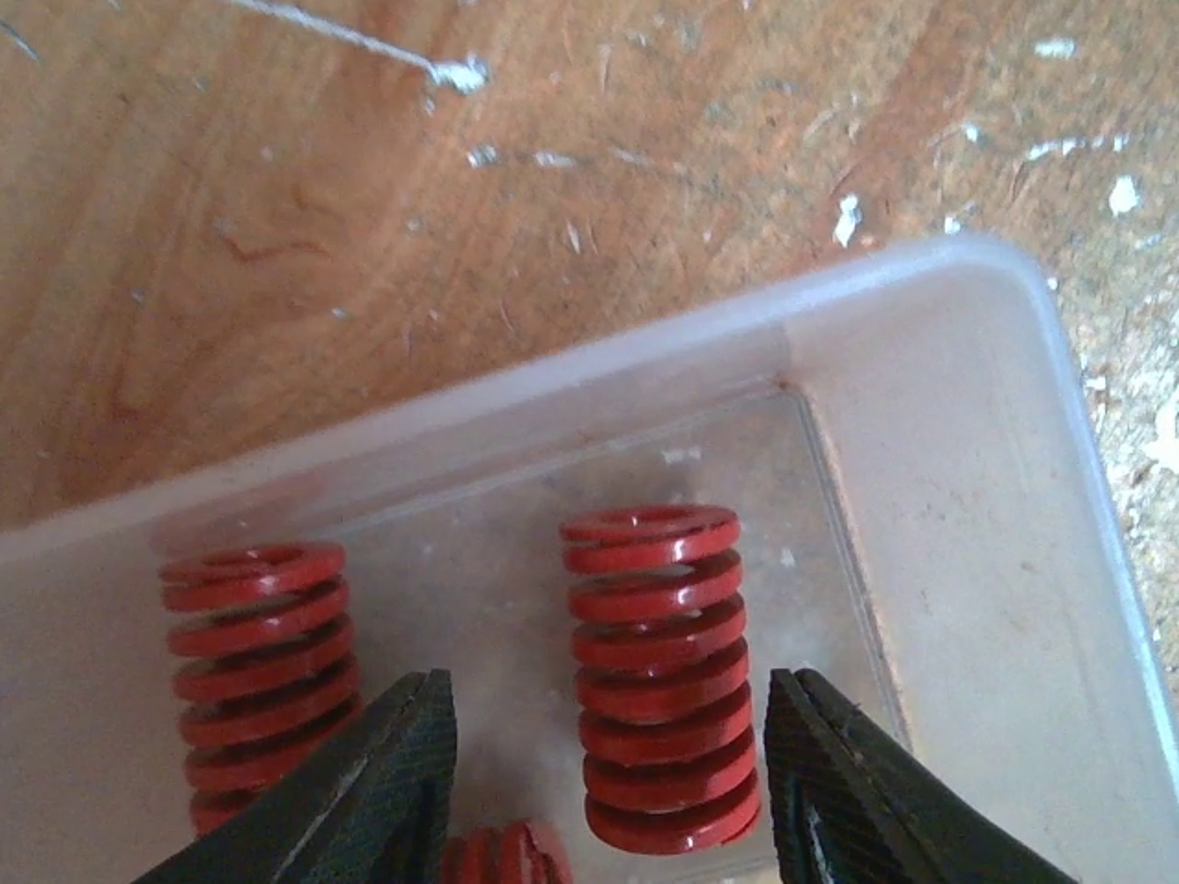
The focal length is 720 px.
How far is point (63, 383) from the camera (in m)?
0.146
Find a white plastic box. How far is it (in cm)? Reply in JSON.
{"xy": [881, 406], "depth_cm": 13.5}
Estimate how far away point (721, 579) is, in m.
0.113
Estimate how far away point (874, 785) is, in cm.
6.1
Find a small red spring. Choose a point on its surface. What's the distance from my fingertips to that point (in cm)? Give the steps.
Where the fingertips would meet: pixel (607, 703), depth ≈ 9.5 cm
Small red spring: pixel (665, 726), depth ≈ 11.1 cm
Forward = object depth - fingertip depth = 11.1 - 9.5 = 1.6 cm
Right of the fingertips ≈ 0.9 cm
Down from the fingertips ≈ 0.9 cm
Straight-line distance = √(forward² + right² + down²) = √(1.6² + 0.9² + 0.9²) = 2.0 cm
